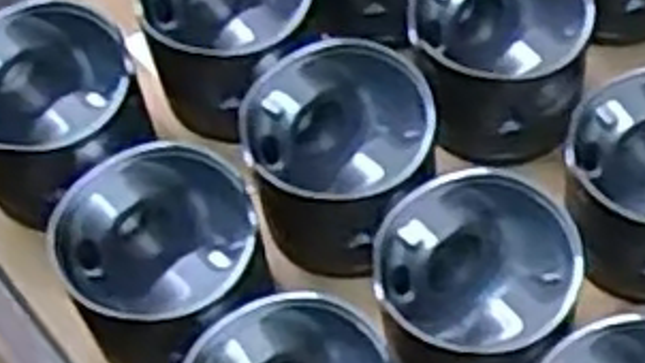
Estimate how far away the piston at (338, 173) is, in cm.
62.3
